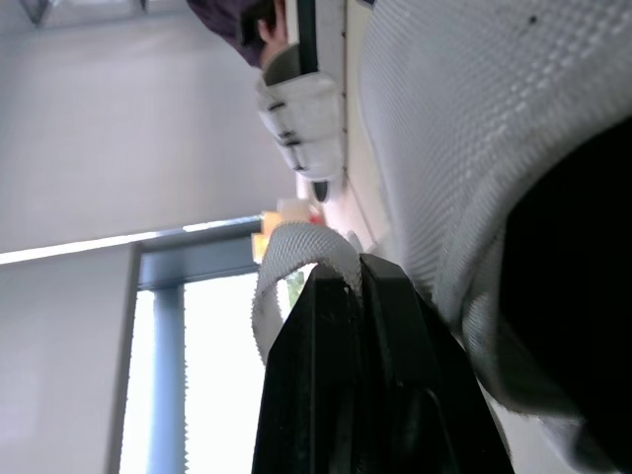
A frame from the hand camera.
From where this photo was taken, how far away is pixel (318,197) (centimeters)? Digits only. 45
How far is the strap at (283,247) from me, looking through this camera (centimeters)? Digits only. 9
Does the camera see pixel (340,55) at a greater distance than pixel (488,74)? Yes.
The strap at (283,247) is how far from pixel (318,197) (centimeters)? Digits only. 36
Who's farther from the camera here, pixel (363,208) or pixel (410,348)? pixel (363,208)
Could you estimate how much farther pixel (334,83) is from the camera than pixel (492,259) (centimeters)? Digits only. 25
